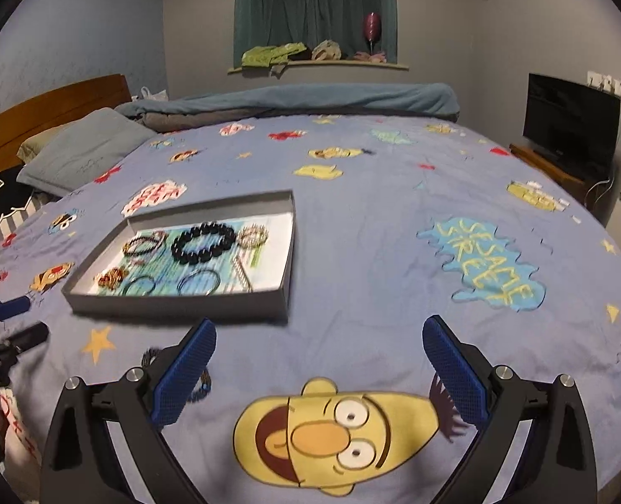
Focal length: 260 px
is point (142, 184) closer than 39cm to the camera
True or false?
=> false
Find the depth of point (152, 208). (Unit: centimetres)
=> 43.6cm
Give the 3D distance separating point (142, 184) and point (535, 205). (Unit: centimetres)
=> 89.6cm
